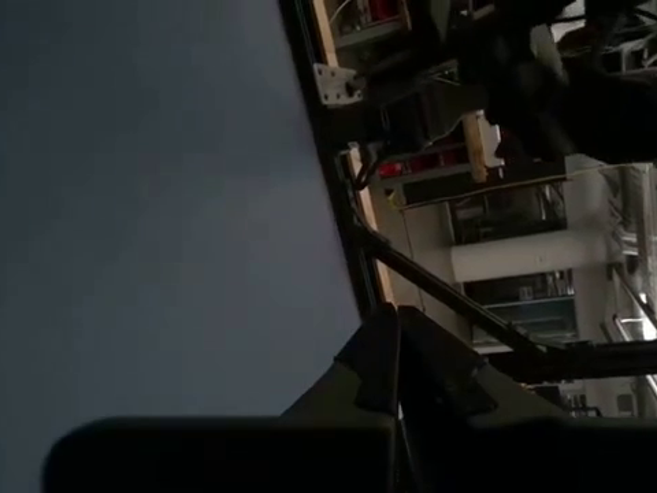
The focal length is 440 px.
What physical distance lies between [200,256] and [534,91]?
0.847 feet

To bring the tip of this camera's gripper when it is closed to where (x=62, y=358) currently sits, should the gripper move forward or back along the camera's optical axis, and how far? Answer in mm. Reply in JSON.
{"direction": "forward", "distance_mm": 112}

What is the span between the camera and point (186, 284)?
0.308 metres

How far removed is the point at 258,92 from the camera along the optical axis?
1.465ft

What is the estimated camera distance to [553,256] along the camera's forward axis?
4.545m

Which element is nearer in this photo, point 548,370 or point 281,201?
point 281,201

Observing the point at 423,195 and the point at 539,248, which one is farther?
the point at 539,248

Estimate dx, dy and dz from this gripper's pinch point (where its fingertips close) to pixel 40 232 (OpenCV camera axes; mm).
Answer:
(-156, -27, 113)

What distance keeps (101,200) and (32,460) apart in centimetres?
13.2

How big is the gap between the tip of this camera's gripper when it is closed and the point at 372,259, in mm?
530

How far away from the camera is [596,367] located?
533 mm

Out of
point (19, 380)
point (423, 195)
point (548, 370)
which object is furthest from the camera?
point (423, 195)

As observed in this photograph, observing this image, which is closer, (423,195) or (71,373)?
(71,373)

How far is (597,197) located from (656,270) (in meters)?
0.899

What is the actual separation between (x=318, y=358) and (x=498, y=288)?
468.0 centimetres

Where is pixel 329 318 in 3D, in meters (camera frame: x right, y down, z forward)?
(0.002, 0.084, 0.518)

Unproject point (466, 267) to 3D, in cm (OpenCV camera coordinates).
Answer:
(153.5, 23.6, 482.6)

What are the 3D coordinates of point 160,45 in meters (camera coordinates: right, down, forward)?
(-0.118, -0.142, 0.323)

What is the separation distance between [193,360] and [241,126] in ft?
0.702

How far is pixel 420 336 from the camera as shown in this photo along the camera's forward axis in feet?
0.278

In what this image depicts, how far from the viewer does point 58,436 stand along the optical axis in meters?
0.212

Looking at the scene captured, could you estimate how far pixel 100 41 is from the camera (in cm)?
27.3

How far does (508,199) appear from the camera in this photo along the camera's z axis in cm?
460.8

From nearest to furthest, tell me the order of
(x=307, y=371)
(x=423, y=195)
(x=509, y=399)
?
1. (x=509, y=399)
2. (x=307, y=371)
3. (x=423, y=195)

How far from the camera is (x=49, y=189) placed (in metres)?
0.229

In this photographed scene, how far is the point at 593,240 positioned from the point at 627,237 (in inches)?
12.63

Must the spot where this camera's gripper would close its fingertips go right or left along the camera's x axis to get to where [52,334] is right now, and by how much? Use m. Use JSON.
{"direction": "left", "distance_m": 0.149}
